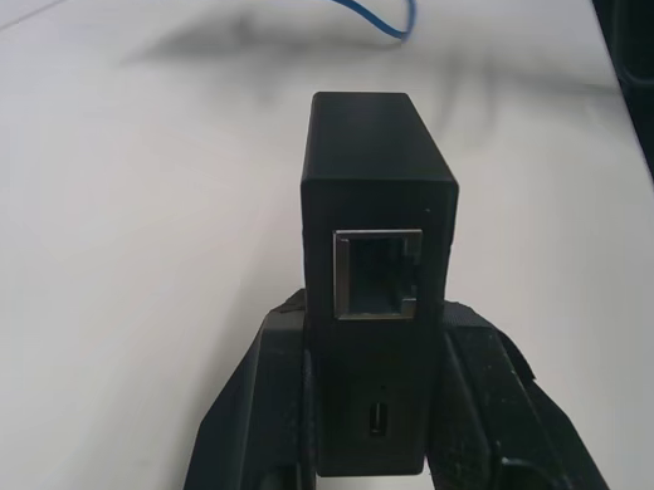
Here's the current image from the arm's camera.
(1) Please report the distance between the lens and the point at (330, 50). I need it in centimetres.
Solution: ~33.3 centimetres
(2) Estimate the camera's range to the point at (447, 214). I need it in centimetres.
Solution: ~6.8 centimetres
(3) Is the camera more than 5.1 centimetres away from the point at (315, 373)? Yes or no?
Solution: yes
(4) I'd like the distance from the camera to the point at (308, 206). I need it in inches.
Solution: ~2.7 inches
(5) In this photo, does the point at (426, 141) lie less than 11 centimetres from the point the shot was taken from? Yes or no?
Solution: yes
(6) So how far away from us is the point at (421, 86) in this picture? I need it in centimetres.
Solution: ~32.0 centimetres
